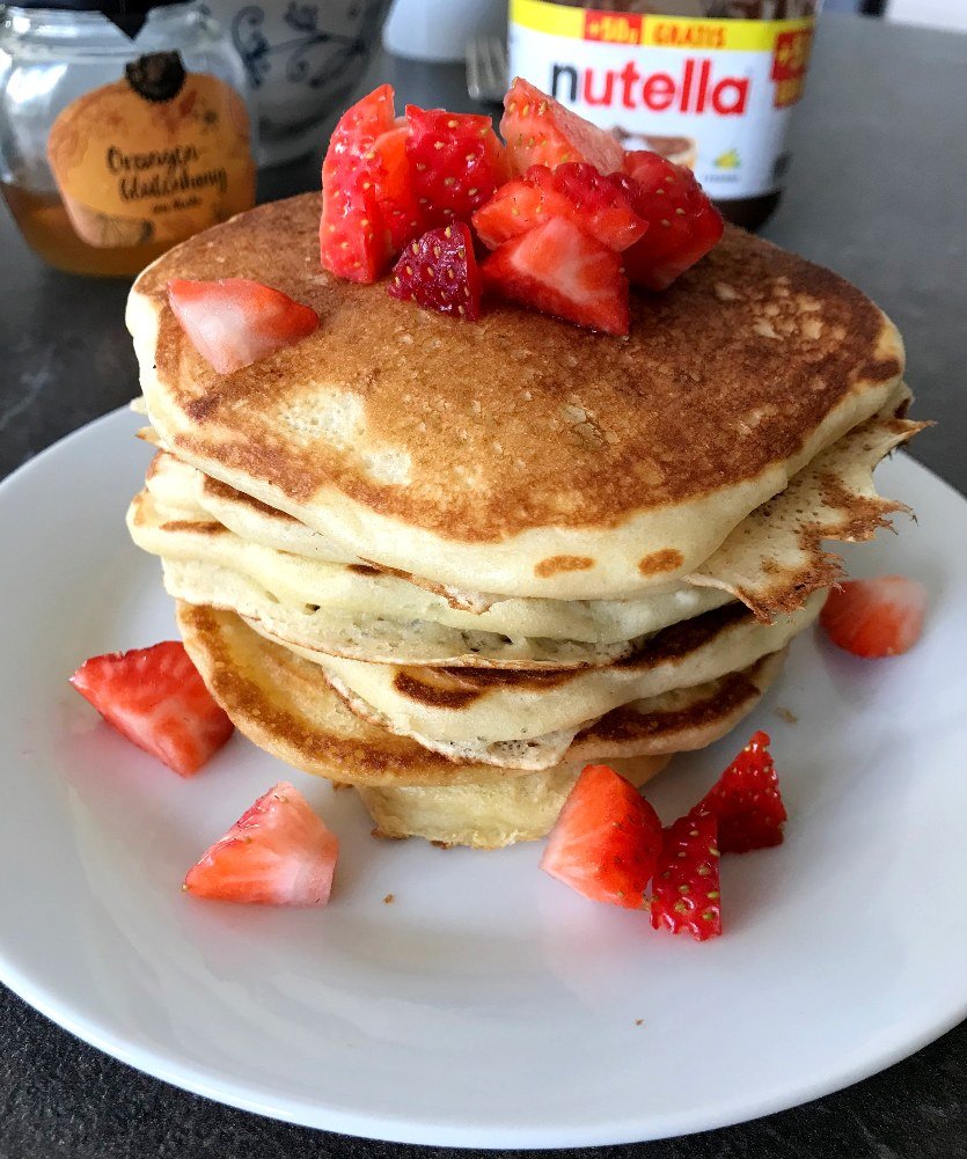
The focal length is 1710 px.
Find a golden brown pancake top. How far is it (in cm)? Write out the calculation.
Location: (525, 384)
Edge pixels: (165, 384), (889, 379)
Size in the image = √((889 − 165)² + (384 − 379)²) = 724 px
Physical size ≈ 10.9 cm
Depth = focal length × physical size / size in the image = 1710 × 10.9 / 724 = 25.7 cm
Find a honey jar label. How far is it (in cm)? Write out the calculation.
Location: (152, 154)
Edge pixels: (59, 189), (247, 119)
Size in the image = √((247 − 59)² + (189 − 119)²) = 201 px
Physical size ≈ 4.7 cm
Depth = focal length × physical size / size in the image = 1710 × 4.7 / 201 = 40.0 cm
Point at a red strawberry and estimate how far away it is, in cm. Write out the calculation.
Location: (356, 191)
Edge pixels: (346, 277), (365, 96)
Size in the image = √((365 − 346)² + (277 − 96)²) = 182 px
Physical size ≈ 2.9 cm
Depth = focal length × physical size / size in the image = 1710 × 2.9 / 182 = 27.2 cm
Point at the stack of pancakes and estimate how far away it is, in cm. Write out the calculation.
Location: (505, 519)
Edge pixels: (145, 548), (916, 426)
Size in the image = √((916 − 145)² + (548 − 426)²) = 781 px
Physical size ≈ 11.8 cm
Depth = focal length × physical size / size in the image = 1710 × 11.8 / 781 = 25.8 cm
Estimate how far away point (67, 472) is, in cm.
33.0
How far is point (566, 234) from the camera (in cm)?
25.8
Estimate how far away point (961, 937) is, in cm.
23.4
